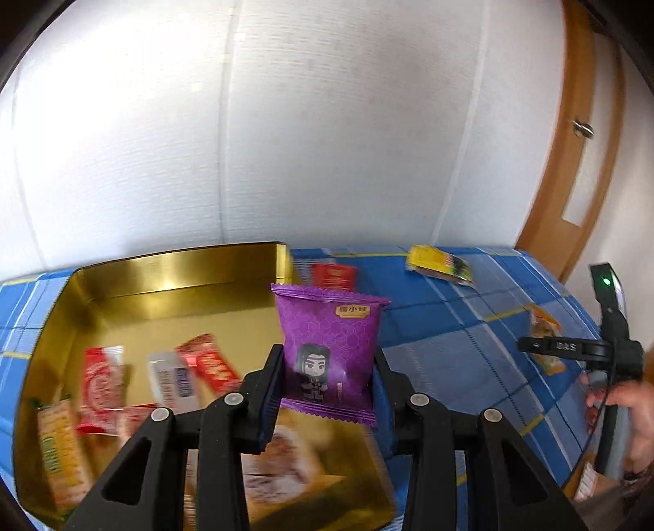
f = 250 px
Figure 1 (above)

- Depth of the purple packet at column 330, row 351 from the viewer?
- About 9.4 cm.
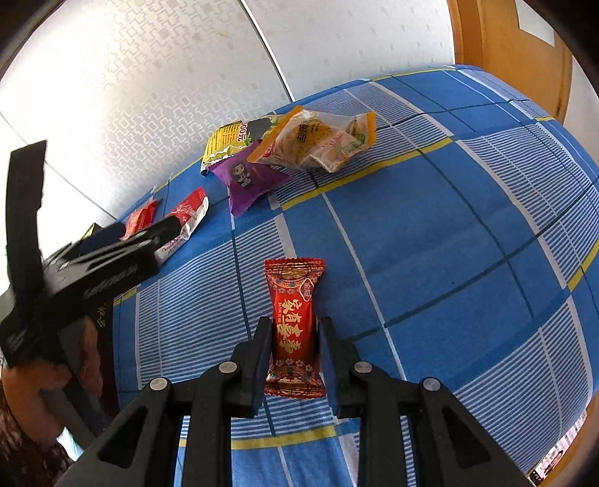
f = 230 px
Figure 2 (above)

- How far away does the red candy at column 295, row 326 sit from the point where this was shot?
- Around 11.5 cm.
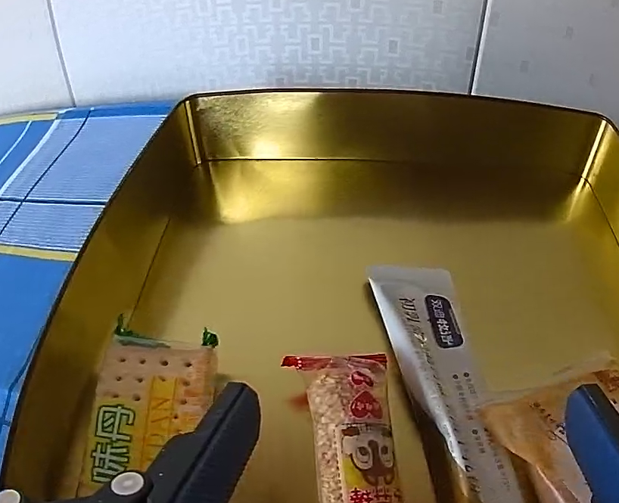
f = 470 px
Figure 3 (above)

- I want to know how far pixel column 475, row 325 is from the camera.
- It's about 20.9 cm away.
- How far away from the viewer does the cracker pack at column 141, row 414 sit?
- It's 16.1 cm away.
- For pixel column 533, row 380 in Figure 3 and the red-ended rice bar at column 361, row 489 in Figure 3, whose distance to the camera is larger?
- Pixel column 533, row 380 in Figure 3.
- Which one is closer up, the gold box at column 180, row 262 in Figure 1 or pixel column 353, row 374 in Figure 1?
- Going with pixel column 353, row 374 in Figure 1.
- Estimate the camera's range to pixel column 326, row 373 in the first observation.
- The depth is 9.4 cm.
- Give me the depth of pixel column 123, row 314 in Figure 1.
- Close to 21.4 cm.
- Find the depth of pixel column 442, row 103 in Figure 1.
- The camera is 30.1 cm from pixel column 442, row 103 in Figure 1.
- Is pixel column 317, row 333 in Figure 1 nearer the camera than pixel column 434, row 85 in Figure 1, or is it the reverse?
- Pixel column 317, row 333 in Figure 1 is nearer the lens.
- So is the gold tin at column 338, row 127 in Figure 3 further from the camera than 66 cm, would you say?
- no
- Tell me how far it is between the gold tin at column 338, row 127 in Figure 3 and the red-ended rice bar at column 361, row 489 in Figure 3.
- It's about 21.7 cm.
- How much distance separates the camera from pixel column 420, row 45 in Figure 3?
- Looks like 34.0 cm.
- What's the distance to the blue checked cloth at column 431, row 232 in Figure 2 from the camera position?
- Estimated at 12.6 cm.
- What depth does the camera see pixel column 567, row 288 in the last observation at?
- Estimated at 21.8 cm.
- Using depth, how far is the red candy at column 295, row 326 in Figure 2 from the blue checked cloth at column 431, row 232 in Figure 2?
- Close to 10.1 cm.
